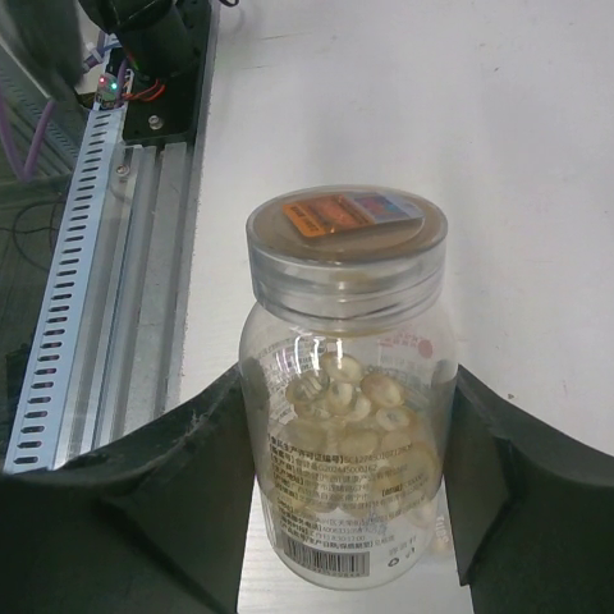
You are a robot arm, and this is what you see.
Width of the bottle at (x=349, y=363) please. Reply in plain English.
The bottle at (x=349, y=363) measures 1.9 inches across.

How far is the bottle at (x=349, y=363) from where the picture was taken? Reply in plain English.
The estimated depth of the bottle at (x=349, y=363) from the camera is 3.9 inches.

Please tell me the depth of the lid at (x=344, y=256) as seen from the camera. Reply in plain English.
Along the camera's viewing axis, the lid at (x=344, y=256) is 3.4 inches out.

